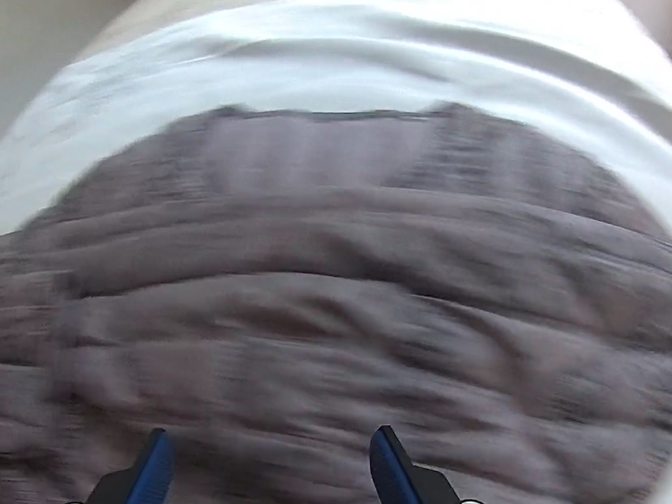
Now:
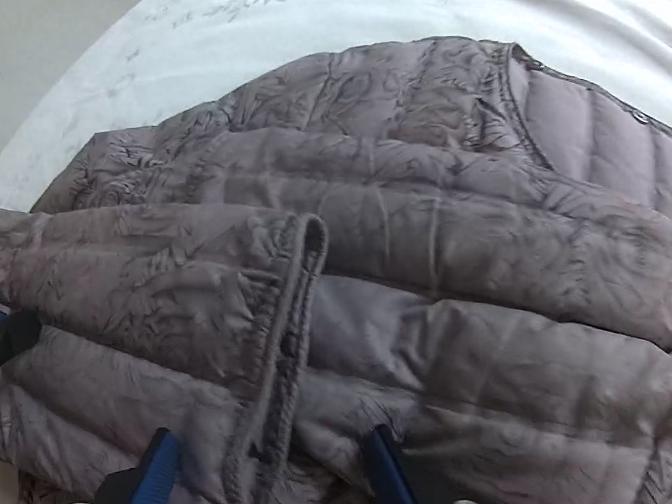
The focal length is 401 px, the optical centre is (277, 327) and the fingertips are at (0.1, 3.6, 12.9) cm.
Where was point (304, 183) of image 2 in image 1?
[70, 247]
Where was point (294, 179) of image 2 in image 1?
[67, 250]
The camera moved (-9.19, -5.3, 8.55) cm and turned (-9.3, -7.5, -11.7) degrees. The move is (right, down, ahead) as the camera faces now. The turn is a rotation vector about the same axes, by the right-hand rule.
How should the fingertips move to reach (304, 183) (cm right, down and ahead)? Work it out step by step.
Same point in image 1: (70, 247)
Lens distortion: too large to triangulate
Depth ~ 13.8 cm
Right of the camera ~ 1.0 cm
Down from the camera ~ -5.2 cm
Offset = (right, down, depth) - fingertips = (1.0, -5.2, 13.8) - (0.1, 3.6, 12.9) = (0.9, -8.8, 0.9) cm
Between the fingers? no
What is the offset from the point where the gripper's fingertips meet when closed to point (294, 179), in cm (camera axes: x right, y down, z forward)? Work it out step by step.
Same point in image 1: (67, 250)
Lens distortion: too large to triangulate
Depth ~ 14.1 cm
Right of the camera ~ 0.6 cm
Down from the camera ~ -5.5 cm
Offset = (right, down, depth) - fingertips = (0.6, -5.5, 14.1) - (0.1, 3.6, 12.9) = (0.5, -9.1, 1.2) cm
Between the fingers? no
